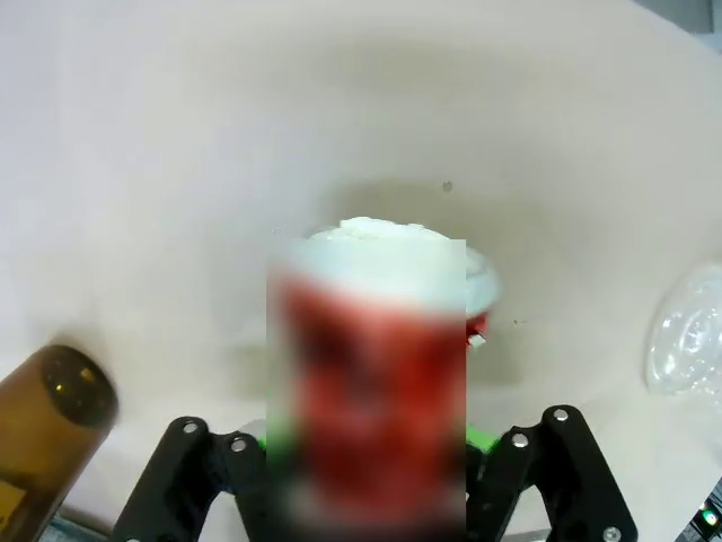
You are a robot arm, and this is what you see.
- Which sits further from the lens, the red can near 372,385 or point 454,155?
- Probably point 454,155.
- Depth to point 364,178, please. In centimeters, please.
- I'd estimate 14.1 centimeters.
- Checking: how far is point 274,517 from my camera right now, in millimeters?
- That's 82 millimeters.
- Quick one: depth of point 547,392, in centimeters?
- Point 547,392 sits about 17.3 centimeters away.
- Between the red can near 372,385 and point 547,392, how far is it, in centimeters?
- About 11.4 centimeters.
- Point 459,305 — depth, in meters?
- The camera is 0.107 meters from point 459,305.
